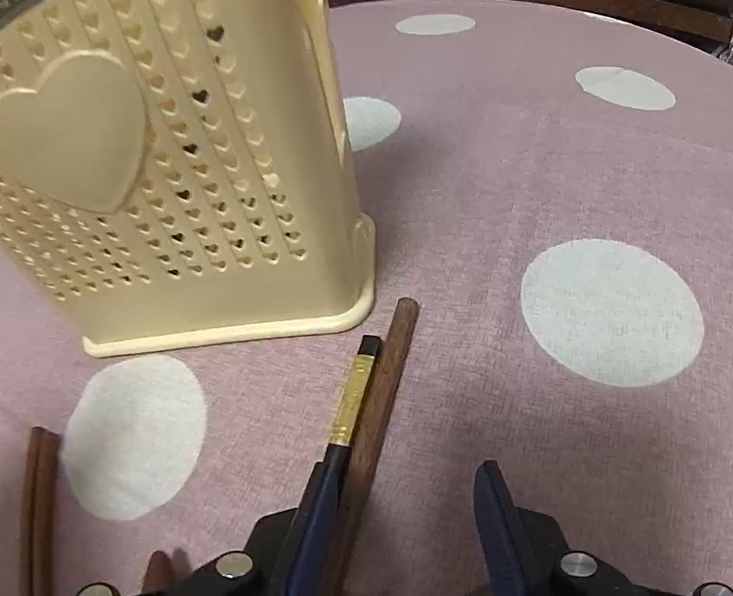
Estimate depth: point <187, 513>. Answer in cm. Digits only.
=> 13.5
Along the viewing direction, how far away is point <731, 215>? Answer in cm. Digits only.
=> 17.7
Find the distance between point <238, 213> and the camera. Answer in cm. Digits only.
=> 13.2
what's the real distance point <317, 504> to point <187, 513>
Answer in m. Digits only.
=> 0.064
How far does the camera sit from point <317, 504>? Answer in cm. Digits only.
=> 9.8
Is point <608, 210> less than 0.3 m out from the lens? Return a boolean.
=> true
